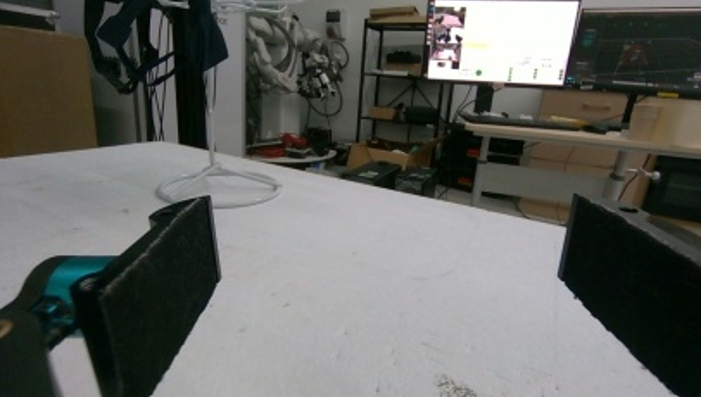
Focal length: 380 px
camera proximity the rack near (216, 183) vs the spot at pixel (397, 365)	the spot at pixel (397, 365)
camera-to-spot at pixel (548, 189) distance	1.76 m
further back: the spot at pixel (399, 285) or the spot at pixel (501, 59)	the spot at pixel (501, 59)
